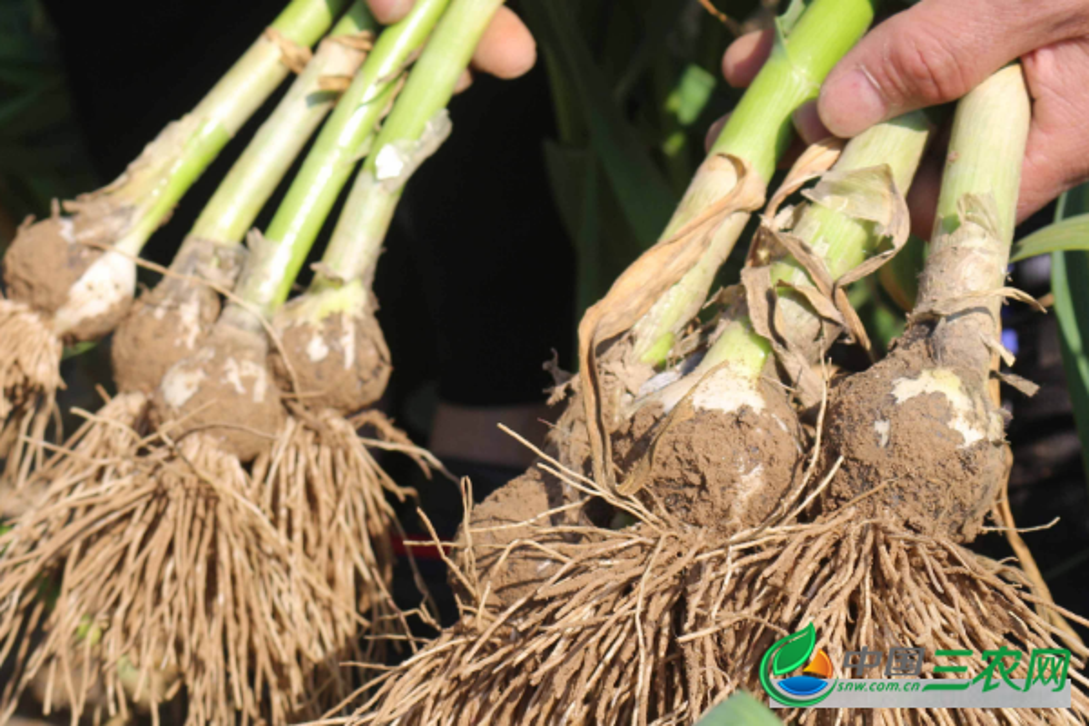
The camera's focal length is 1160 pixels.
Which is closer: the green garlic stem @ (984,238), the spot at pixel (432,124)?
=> In the depth comparison of the green garlic stem @ (984,238) and the spot at pixel (432,124), the closer one is the green garlic stem @ (984,238).
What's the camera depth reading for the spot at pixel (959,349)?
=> In this image, the depth of the spot at pixel (959,349) is roughly 28.7 cm.
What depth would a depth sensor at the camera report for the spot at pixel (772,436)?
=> Looking through the camera, the spot at pixel (772,436) is about 28.4 cm away.
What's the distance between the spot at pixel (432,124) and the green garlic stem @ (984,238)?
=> A string stretched from the spot at pixel (432,124) to the green garlic stem @ (984,238) would measure 18.8 cm.
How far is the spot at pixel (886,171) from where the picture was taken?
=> The distance between the camera and the spot at pixel (886,171) comes out to 32.1 cm.
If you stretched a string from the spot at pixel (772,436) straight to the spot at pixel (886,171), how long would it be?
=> A string stretched from the spot at pixel (772,436) to the spot at pixel (886,171) would measure 8.9 cm.
